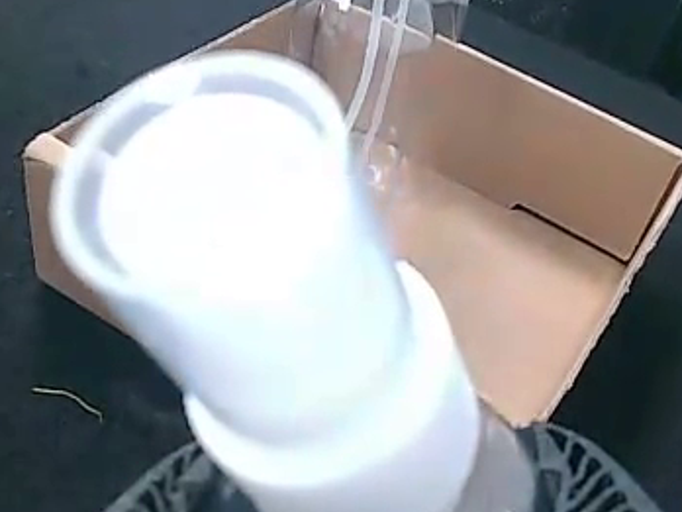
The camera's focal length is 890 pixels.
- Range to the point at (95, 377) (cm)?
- 25.2 cm
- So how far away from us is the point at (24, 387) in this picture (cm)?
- 24.7 cm
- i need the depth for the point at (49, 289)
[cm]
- 27.3 cm
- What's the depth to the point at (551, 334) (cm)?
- 29.2 cm
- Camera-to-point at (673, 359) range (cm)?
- 28.8 cm
